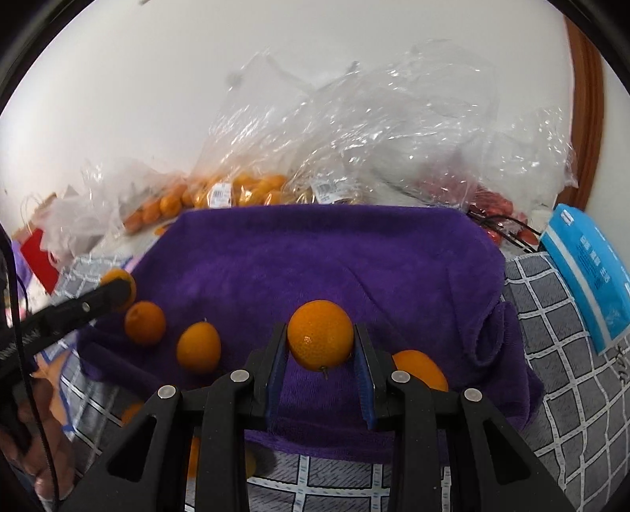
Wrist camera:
<question>Does pixel column 151, row 121 fall at a range of less than 0.83 metres from the camera?</question>
<answer>Yes.</answer>
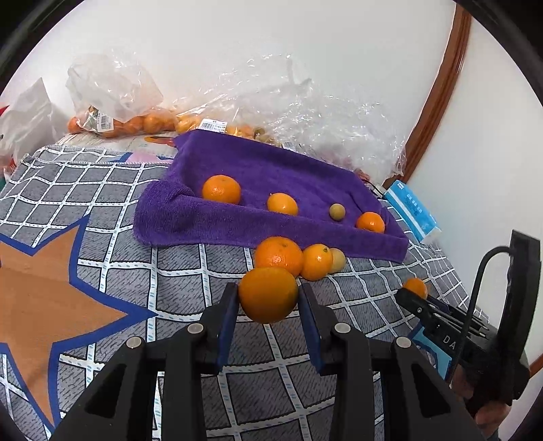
<question>Does pixel column 197, row 183 fall at a range of less than 0.5 metres from the camera?</question>
<answer>Yes.</answer>
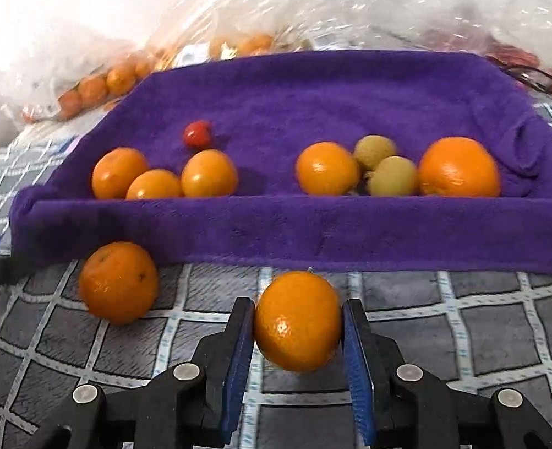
<question>Does pixel column 105, row 314 fall at a range of less than 0.08 metres from the camera?</question>
<answer>No.</answer>
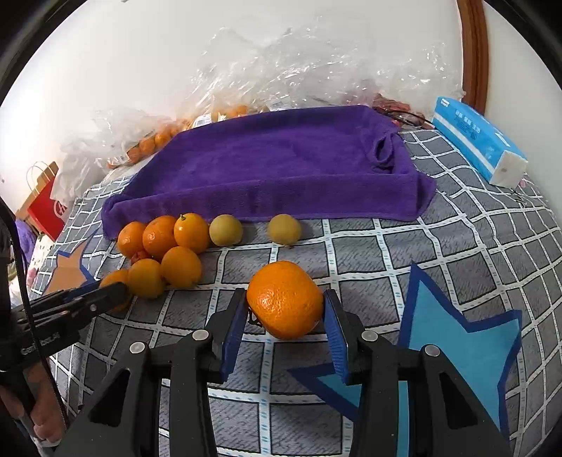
<question>Does pixel column 460, row 214 fall at a range of less than 0.08 metres from the camera?</question>
<answer>No.</answer>
